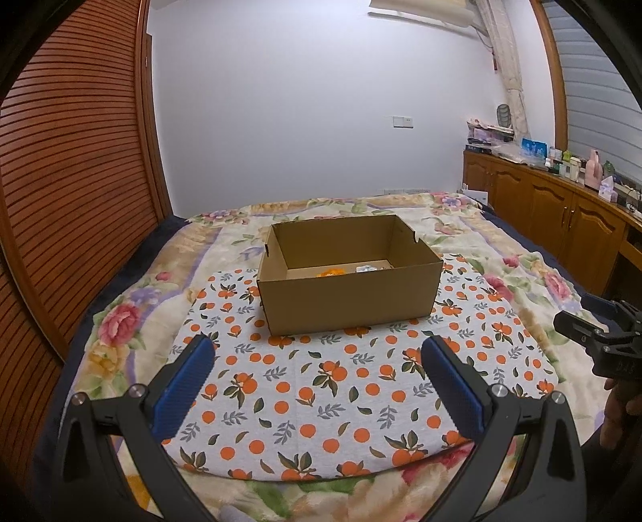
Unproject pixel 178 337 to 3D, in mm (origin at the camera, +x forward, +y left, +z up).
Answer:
(423, 281, -141)

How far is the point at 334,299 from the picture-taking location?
0.394 m

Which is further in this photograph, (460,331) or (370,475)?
(460,331)

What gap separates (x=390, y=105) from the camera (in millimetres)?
1560

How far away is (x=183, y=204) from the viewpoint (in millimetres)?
1834

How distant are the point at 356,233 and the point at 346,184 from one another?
4.663 ft

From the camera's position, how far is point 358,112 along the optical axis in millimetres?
1591

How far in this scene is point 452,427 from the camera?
9.70 inches

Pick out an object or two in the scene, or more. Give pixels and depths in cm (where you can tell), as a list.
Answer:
- cardboard box (348, 295): 39.2 cm
- orange snack (330, 273)

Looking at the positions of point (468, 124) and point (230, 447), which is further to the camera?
point (468, 124)

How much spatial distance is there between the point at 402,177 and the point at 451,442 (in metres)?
1.978

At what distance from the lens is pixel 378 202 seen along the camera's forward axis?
1105 mm

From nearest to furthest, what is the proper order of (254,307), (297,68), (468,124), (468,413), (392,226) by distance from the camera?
(468,413) < (254,307) < (392,226) < (297,68) < (468,124)

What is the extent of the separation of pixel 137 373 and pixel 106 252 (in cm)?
47.0

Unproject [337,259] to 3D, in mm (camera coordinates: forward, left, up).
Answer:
(625, -47, 18)

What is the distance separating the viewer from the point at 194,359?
3.50 inches

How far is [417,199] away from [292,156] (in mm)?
1060

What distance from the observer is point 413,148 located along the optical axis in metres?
1.746
